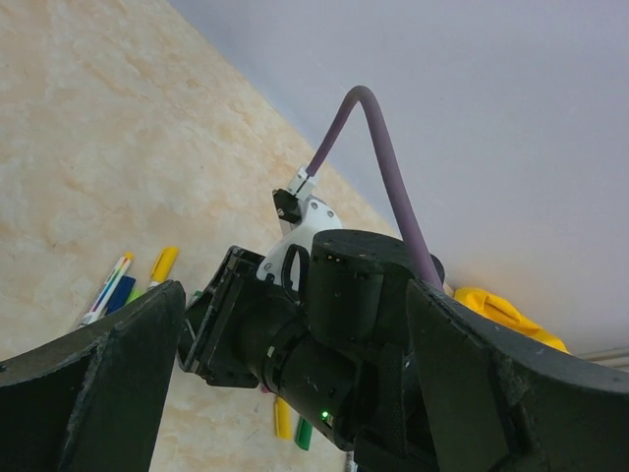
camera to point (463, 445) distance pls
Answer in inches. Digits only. 3.9
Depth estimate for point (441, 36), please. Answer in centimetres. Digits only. 52.1
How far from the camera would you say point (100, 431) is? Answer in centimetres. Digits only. 8.4
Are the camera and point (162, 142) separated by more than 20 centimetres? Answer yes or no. yes
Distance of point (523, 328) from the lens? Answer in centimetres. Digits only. 76.2
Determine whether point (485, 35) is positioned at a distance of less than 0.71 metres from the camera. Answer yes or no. yes
